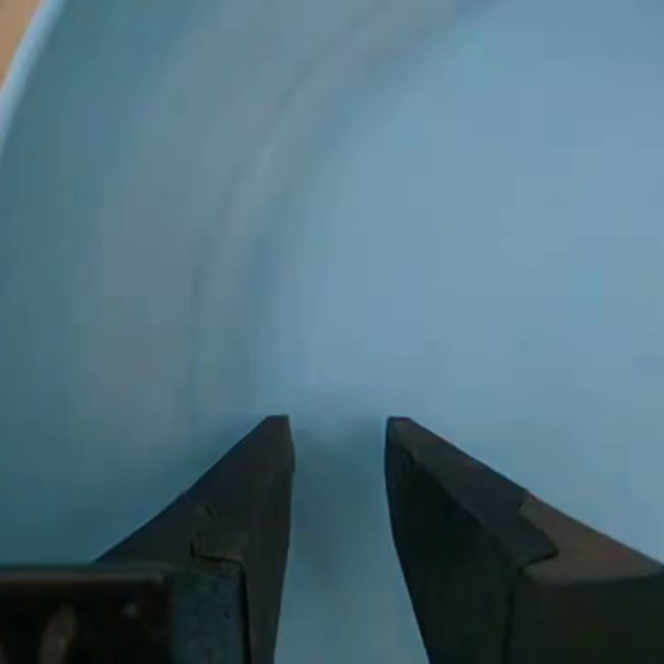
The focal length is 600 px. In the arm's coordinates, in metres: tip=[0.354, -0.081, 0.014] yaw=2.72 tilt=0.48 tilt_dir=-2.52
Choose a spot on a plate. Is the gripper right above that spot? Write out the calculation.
Plate: pixel (486, 218)
Where the gripper would land: (330, 439)
Gap right in the picture ≈ 0.030 m
Gap up in the picture ≈ 0.043 m
Picture right, in the arm's axes = (cos(yaw), sin(yaw)) = (cos(2.72), sin(2.72)) = (-0.912, 0.409)
Picture up, in the arm's axes = (-sin(yaw), cos(yaw)) = (-0.409, -0.912)
Move = gap right * picture right + gap up * picture up = 0.030 * (-0.912, 0.409) + 0.043 * (-0.409, -0.912) = (-0.045, -0.027) m
Goal = tip + move = (0.354, -0.081) + (-0.045, -0.027) = (0.309, -0.108) m
Distance to move = sqrt((-0.045)^2 + (-0.027)^2) = 0.052 m
Lined up (within 0.02 m)? 0.052 >= 0.02, so no
